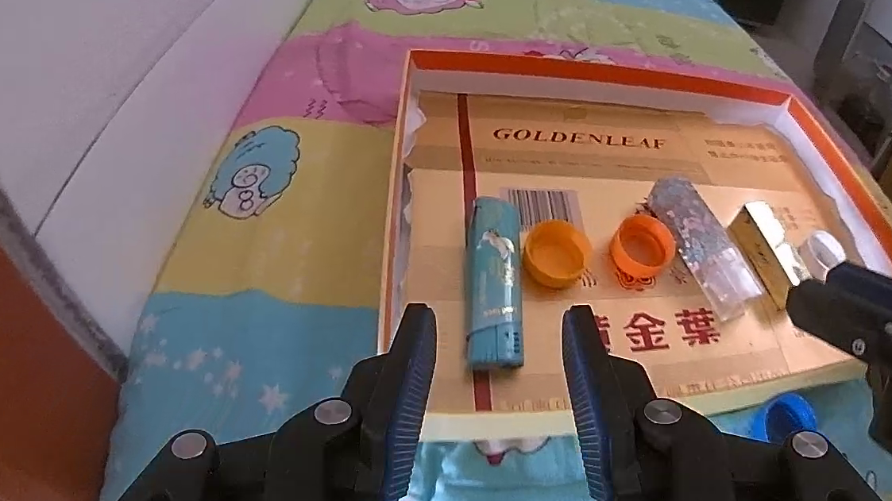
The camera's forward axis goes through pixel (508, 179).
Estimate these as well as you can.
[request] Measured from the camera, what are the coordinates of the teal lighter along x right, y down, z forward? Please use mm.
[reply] (-2, 58, 181)
